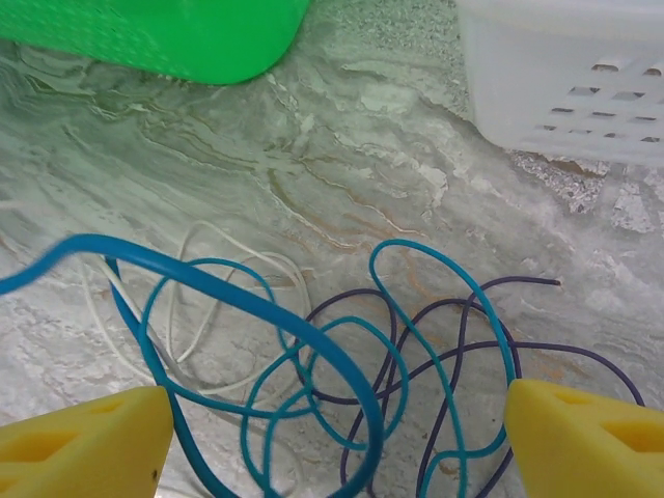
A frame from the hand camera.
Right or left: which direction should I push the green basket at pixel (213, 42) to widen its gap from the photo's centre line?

left

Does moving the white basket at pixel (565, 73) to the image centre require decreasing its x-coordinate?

yes

